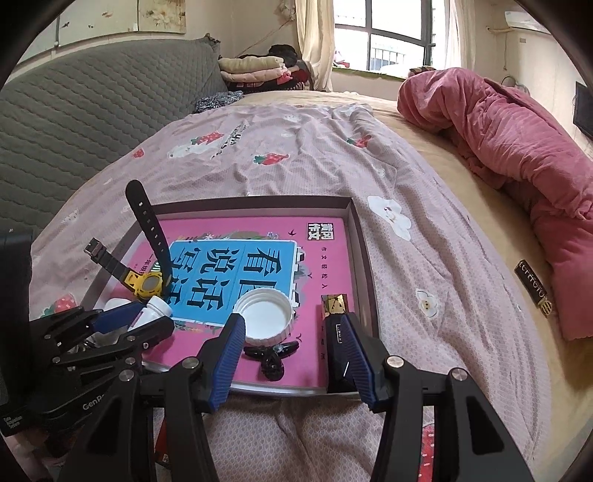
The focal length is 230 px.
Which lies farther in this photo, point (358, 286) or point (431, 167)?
point (431, 167)

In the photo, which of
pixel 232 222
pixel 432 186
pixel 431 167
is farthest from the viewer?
pixel 431 167

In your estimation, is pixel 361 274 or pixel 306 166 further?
pixel 306 166

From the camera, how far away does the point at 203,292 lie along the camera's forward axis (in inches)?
8.54

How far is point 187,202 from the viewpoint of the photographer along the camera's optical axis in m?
0.295

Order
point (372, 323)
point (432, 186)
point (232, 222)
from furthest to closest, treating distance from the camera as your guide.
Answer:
point (432, 186) > point (232, 222) > point (372, 323)

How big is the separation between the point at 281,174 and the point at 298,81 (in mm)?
1720

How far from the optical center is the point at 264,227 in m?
0.286

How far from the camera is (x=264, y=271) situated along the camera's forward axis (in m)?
0.233

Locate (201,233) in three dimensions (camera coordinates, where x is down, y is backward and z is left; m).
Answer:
(-0.035, -0.284, 0.124)

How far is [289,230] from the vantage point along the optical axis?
278 millimetres

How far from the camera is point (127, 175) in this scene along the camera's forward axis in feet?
1.472

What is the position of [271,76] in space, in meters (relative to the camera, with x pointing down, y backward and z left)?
(-1.395, -1.308, 0.176)

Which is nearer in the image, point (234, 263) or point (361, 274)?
point (361, 274)

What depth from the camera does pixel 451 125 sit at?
0.547m

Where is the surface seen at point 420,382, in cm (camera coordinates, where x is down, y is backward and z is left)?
(4.3, -6.3, -4.5)

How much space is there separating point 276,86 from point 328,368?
1.894m

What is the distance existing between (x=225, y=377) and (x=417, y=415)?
0.071 meters

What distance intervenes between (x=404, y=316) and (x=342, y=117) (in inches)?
27.55

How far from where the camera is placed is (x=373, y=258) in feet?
0.797

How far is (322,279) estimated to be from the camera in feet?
0.733

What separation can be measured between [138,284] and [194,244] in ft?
0.299

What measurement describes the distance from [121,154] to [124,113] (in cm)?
18.6
